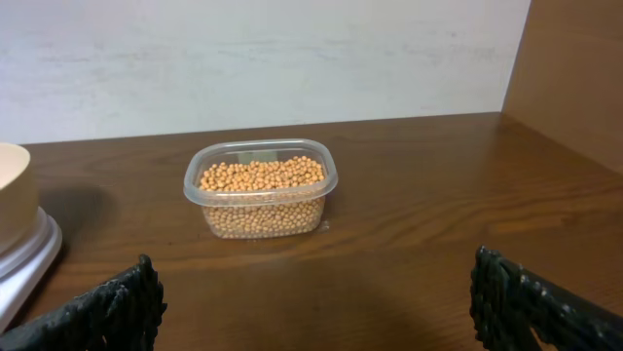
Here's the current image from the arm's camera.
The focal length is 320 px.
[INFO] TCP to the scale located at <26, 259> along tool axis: 6.1 inches
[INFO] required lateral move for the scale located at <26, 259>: left
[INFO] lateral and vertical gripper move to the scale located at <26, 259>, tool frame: left by 10.3 inches, down by 4.7 inches
